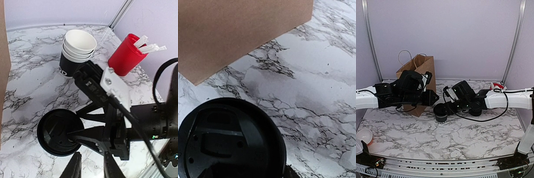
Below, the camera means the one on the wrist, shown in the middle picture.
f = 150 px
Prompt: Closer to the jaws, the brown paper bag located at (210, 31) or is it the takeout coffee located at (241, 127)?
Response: takeout coffee

